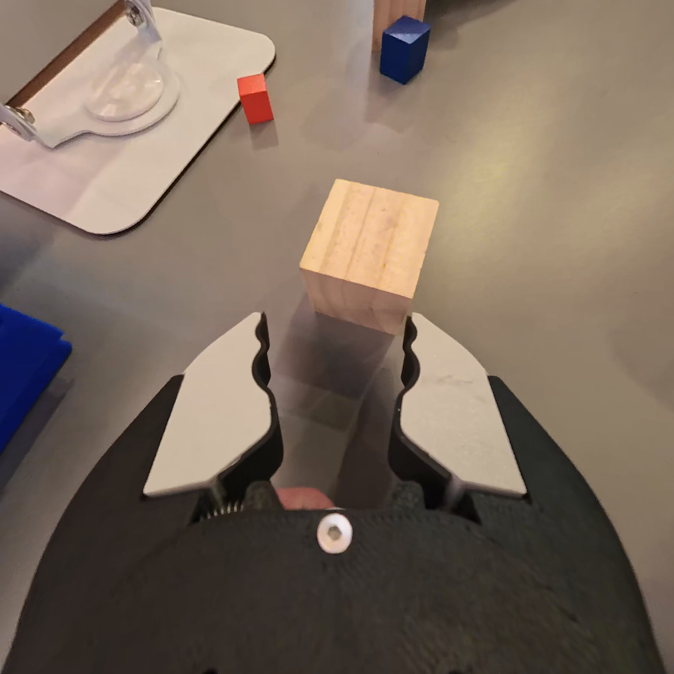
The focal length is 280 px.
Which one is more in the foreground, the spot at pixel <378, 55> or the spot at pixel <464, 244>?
the spot at pixel <464, 244>
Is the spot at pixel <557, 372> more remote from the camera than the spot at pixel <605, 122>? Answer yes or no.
no
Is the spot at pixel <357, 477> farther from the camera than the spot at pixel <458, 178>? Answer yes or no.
no
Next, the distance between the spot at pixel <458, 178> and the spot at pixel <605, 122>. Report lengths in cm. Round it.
12 cm
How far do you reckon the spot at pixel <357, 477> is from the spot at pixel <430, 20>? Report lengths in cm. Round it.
37 cm
